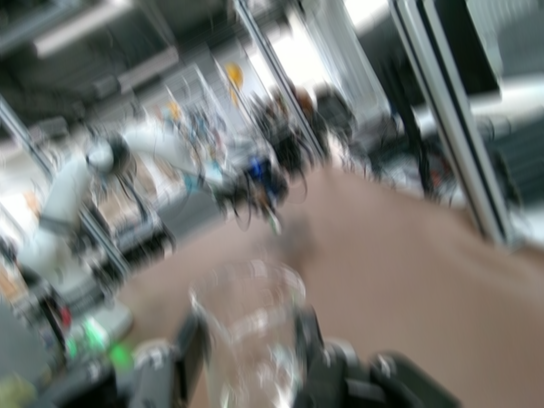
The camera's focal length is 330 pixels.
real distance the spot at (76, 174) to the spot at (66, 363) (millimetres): 563
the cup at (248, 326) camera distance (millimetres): 139
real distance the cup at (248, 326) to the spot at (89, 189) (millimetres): 1018
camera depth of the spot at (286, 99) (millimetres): 1572
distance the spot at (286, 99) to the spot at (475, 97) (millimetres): 899
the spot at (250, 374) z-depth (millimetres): 145
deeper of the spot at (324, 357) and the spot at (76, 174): spot at (76, 174)
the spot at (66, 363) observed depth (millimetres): 970
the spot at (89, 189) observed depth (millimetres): 991
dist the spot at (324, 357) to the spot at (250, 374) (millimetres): 48
